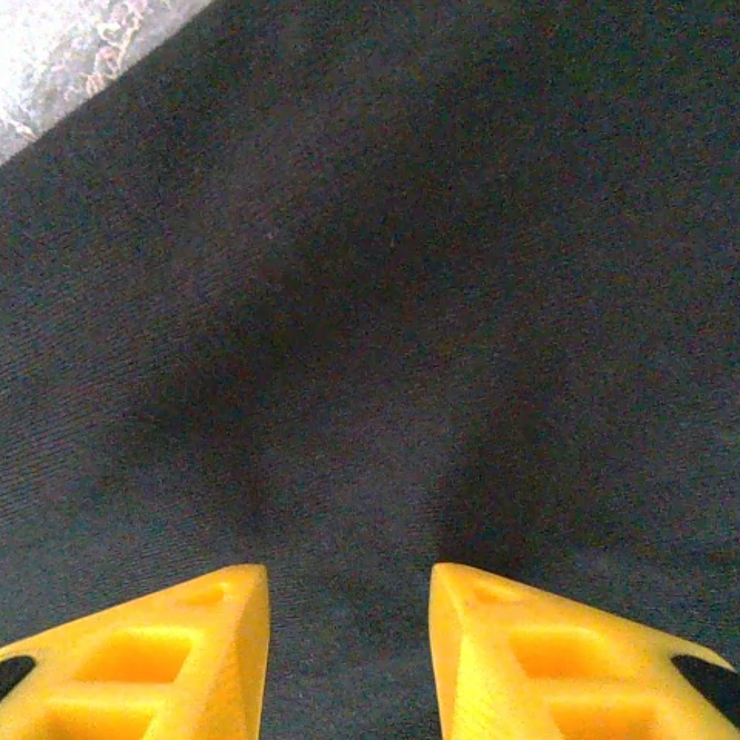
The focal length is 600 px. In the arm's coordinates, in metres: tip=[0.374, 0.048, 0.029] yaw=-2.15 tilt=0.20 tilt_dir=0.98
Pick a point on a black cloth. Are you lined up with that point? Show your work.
Black cloth: at (376, 292)
Going straight down, the gripper lands at: (363, 536)
Gap right in the image ≈ 0.001 m
Gap up in the image ≈ 0.045 m
Image right, in the arm's axes = (cos(yaw), sin(yaw)) = (cos(-2.15), sin(-2.15)) = (-0.547, -0.837)
Image up, in the arm's axes = (-sin(yaw), cos(yaw)) = (0.837, -0.547)
Move = gap right × image right + gap up × image up = 0.001 × (-0.547, -0.837) + 0.045 × (0.837, -0.547) = (0.037, -0.025) m
Target = tip + move = (0.374, 0.048) + (0.037, -0.025) = (0.411, 0.023) m
Distance to move = √(0.037² + (-0.025)²) = 0.045 m
Lined up (within 0.02 m)? 0.045 ≥ 0.02, so no
